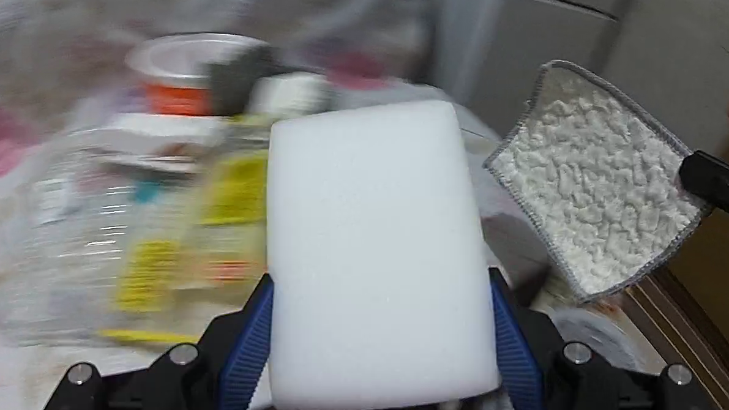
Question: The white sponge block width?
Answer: Just about 2.6 inches.

